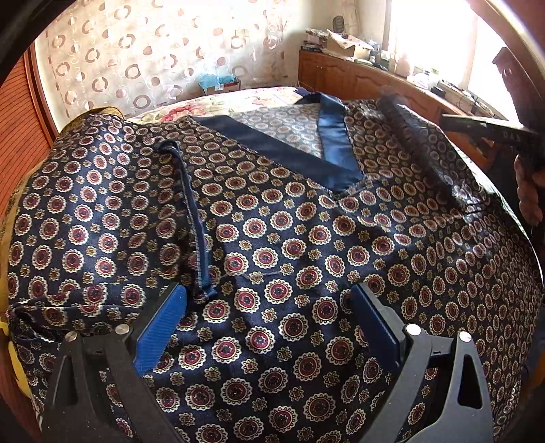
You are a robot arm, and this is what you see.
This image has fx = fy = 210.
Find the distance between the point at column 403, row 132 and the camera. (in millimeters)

220 mm

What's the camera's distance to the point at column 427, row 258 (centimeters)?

12 cm

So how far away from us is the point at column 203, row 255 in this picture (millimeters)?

121 mm

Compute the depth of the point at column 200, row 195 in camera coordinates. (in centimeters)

16 cm

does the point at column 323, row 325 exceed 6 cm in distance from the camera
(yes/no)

Yes

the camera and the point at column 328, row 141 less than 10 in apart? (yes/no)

Yes

